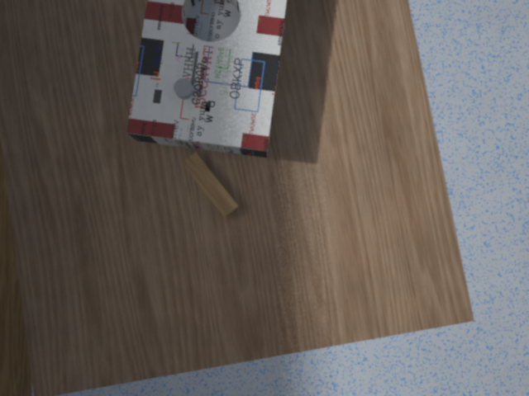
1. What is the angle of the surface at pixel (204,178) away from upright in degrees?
90 deg
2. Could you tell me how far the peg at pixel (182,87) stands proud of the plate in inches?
0.4 in
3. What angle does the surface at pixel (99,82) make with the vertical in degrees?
90 deg
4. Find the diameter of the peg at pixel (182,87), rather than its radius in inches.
0.6 in
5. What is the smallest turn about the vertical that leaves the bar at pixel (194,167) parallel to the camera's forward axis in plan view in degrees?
43 deg
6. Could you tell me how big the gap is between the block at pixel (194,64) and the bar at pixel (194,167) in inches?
0.2 in
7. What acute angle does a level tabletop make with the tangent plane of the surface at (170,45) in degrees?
0 deg
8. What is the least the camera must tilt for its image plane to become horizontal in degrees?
5 deg
